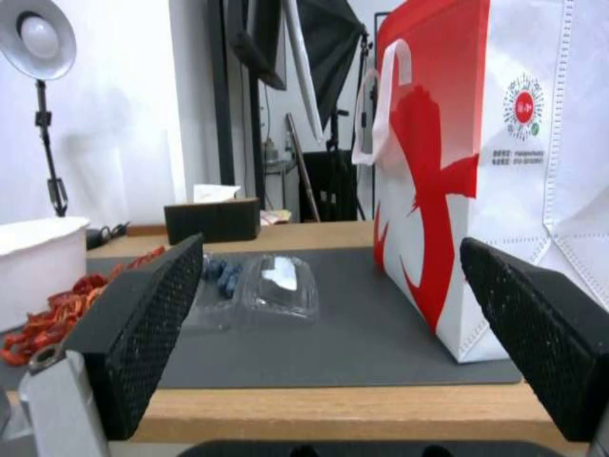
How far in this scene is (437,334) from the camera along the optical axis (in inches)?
13.36

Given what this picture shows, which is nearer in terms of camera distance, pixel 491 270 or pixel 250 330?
pixel 491 270

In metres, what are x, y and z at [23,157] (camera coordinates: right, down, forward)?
(-0.859, -0.166, 0.927)

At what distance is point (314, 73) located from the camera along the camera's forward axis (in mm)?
1403

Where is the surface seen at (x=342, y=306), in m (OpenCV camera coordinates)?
(0.053, 0.082, 0.434)

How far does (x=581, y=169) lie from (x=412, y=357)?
209mm

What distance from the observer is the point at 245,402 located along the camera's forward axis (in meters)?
0.28

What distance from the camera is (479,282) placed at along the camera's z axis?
0.344 feet

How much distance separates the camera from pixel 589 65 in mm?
274

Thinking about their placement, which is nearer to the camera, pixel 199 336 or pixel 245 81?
pixel 199 336

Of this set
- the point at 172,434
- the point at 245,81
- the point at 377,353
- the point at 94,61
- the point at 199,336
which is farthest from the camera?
the point at 245,81

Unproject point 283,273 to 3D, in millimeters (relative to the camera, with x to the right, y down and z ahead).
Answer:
(-35, 52, 490)

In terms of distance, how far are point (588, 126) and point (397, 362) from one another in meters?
0.24

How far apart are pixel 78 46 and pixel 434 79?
3.249 ft

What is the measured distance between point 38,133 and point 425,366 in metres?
1.15

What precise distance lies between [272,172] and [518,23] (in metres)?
1.68

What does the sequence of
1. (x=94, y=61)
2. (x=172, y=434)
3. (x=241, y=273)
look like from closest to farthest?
(x=172, y=434) < (x=241, y=273) < (x=94, y=61)

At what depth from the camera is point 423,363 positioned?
311mm

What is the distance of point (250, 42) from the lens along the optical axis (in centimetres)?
89.4

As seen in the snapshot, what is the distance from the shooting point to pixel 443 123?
0.30 m

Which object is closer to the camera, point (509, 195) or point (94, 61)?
point (509, 195)

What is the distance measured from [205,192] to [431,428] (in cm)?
70.2

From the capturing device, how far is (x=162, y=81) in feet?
2.84
